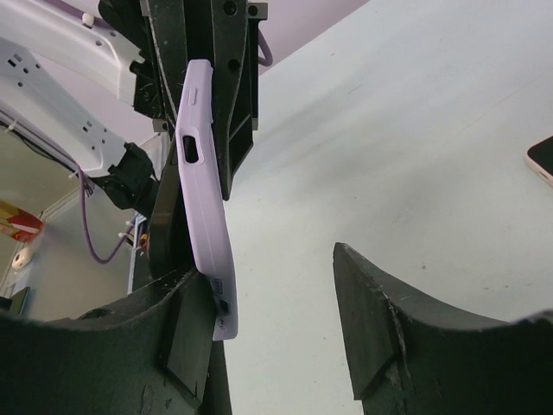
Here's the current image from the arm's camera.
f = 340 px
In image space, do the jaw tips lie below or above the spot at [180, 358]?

Above

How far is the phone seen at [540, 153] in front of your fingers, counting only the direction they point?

17.1 centimeters

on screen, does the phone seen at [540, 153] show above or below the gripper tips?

Above

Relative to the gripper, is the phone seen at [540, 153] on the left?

No

